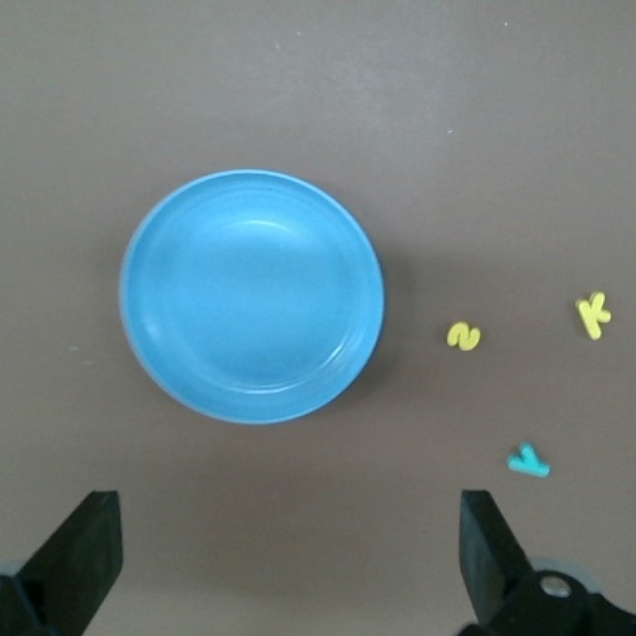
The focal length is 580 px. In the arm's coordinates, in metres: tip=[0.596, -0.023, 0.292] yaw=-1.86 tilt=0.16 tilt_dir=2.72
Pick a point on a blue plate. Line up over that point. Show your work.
Blue plate: pixel (253, 283)
Going straight down, the gripper lands at: (322, 275)
Gap right in the picture: about -0.055 m
Gap up in the picture: about -0.006 m
Picture right, in the arm's axes = (cos(yaw), sin(yaw)) = (cos(-1.86), sin(-1.86)) = (-0.285, -0.958)
Picture up, in the arm's axes = (-sin(yaw), cos(yaw)) = (0.958, -0.285)
Move = gap right * picture right + gap up * picture up = -0.055 * (-0.285, -0.958) + (-0.006) * (0.958, -0.285) = (0.010, 0.054) m
Goal = tip + move = (0.596, -0.023) + (0.010, 0.054) = (0.606, 0.031) m
Length of the move = sqrt(0.010^2 + 0.054^2) = 0.055 m
Already lined up (within 0.02 m)? 0.055 >= 0.02, so no
